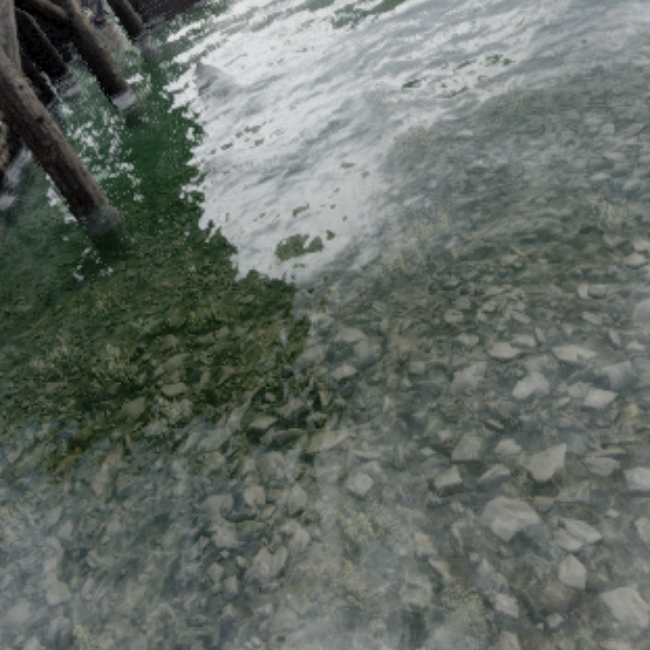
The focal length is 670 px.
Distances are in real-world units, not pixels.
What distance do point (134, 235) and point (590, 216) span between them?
5455 mm

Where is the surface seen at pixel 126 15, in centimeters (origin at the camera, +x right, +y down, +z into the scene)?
(-483, -749, 1530)

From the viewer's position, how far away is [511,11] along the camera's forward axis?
926 cm

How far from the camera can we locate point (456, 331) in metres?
4.93

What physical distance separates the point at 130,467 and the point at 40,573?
3.10 feet

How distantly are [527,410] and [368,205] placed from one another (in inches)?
126

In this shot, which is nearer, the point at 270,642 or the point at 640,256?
the point at 270,642

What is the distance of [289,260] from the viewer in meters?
6.49

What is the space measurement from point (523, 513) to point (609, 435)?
26.5 inches

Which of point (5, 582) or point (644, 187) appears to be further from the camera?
point (644, 187)

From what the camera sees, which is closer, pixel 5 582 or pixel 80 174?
pixel 5 582

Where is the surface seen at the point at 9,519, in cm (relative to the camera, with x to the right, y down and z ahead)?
(-240, 146, 493)

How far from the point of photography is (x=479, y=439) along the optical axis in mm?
4139

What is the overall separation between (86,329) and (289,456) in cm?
341

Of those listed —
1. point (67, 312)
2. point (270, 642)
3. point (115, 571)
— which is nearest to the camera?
point (270, 642)

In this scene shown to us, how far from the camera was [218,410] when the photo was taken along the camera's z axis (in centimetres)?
523

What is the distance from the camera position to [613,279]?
4.79 m

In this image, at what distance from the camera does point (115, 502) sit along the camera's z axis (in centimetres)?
485

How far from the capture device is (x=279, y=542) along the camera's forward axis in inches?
161

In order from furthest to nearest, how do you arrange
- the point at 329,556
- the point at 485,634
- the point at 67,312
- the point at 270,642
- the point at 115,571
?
the point at 67,312 → the point at 115,571 → the point at 329,556 → the point at 270,642 → the point at 485,634

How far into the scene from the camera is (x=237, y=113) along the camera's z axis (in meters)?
10.2

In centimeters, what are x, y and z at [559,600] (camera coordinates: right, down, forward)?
(107, 128, 335)

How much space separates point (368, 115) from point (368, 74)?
152cm
